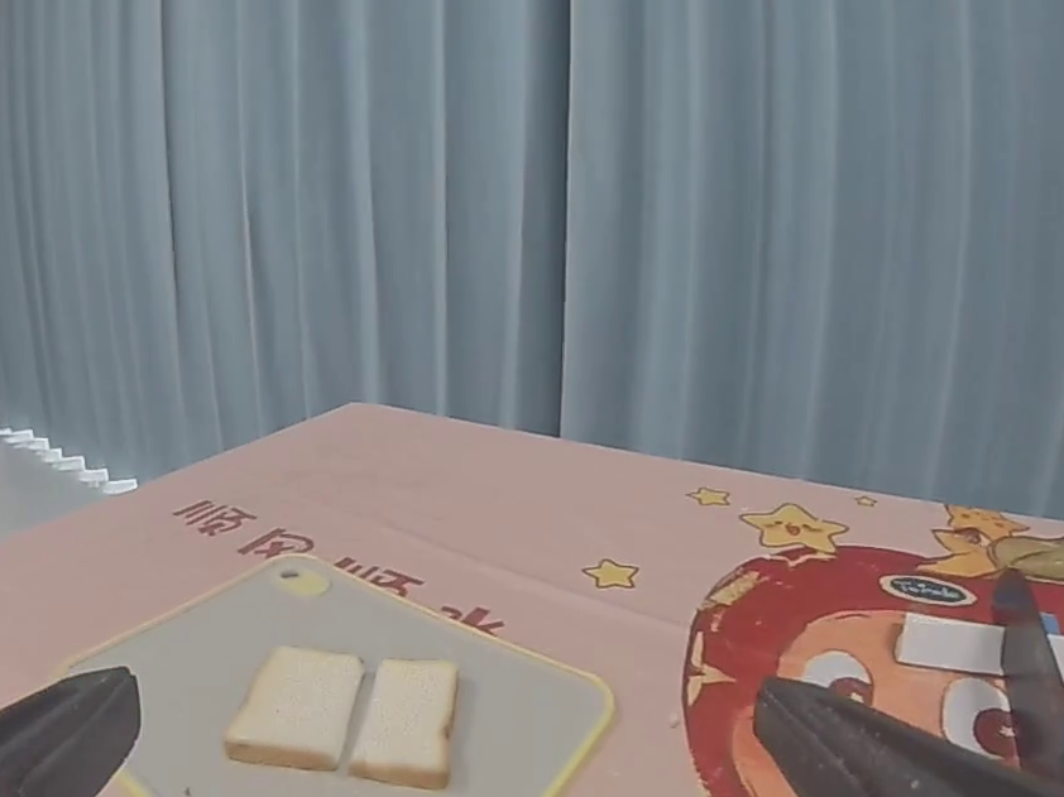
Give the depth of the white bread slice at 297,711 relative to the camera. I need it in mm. Approx. 290 millimetres
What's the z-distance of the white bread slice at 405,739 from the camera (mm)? Approx. 275 millimetres
